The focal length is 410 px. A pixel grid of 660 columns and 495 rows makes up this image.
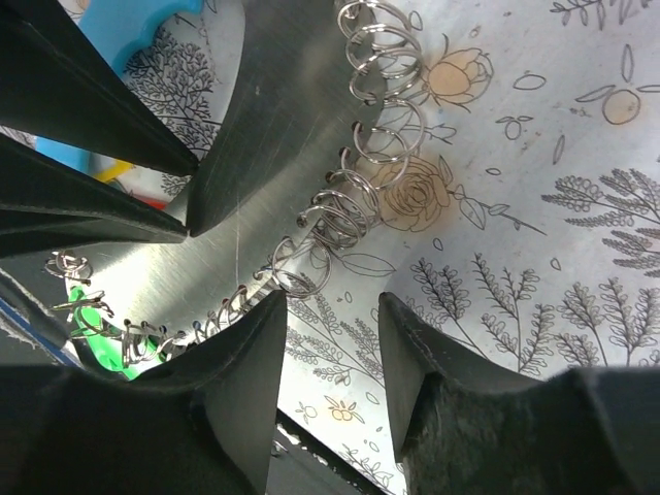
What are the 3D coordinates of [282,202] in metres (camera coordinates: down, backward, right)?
(-0.019, -0.152, -0.019)

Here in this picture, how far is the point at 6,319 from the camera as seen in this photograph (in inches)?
9.09

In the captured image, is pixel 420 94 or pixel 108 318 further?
pixel 108 318

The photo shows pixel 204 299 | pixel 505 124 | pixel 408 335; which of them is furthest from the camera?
pixel 204 299

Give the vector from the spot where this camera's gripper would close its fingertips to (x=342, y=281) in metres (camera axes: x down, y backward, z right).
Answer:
(-0.007, -0.006, 0.004)

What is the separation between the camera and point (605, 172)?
11.8 centimetres

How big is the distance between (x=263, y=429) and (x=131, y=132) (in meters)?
0.103

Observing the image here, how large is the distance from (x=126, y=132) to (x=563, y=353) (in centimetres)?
16.4

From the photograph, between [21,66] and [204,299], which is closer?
[21,66]

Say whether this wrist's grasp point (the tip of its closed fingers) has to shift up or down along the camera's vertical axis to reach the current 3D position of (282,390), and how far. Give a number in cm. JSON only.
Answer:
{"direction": "down", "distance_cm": 4.3}

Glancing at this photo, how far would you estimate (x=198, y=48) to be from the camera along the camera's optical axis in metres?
0.152

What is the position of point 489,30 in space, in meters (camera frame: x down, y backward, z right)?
(-0.066, -0.119, 0.046)

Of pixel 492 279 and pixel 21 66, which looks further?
pixel 492 279

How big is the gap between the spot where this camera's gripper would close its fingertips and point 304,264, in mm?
20

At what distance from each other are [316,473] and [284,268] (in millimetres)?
98

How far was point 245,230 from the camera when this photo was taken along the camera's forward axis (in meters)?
0.159

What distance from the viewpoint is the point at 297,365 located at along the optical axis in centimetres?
17.3

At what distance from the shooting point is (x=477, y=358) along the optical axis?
3.39 inches

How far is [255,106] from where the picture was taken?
0.482 feet

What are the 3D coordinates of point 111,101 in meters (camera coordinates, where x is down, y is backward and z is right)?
(-0.045, -0.120, -0.067)

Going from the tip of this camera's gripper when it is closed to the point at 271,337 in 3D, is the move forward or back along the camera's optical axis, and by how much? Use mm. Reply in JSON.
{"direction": "back", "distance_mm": 35}

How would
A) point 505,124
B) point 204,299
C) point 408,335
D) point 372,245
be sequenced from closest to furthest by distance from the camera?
point 408,335 < point 505,124 < point 372,245 < point 204,299

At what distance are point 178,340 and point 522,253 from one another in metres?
0.141

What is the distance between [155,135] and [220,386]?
0.103 metres

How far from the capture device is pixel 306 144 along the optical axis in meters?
0.144

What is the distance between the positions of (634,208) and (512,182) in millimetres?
35

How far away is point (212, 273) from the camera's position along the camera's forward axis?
0.166 m
